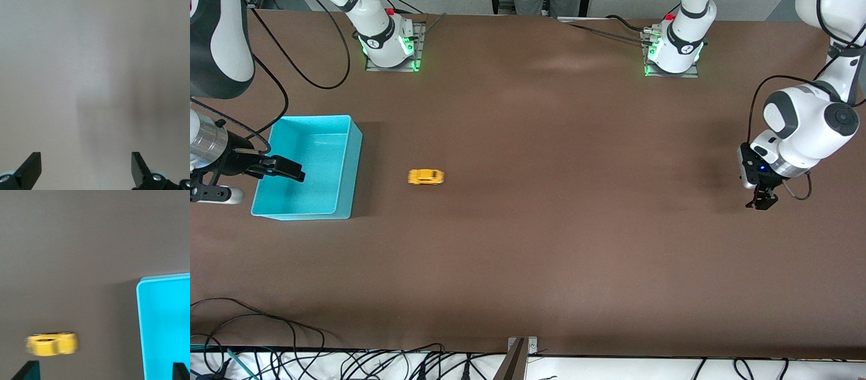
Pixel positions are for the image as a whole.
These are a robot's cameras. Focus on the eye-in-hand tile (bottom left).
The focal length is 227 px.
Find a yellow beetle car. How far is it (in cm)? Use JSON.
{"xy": [52, 344], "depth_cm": 49.9}
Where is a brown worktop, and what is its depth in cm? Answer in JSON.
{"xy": [81, 214], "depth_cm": 46.5}
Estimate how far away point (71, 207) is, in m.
0.463
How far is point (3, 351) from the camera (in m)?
0.529
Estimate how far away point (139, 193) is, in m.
0.454
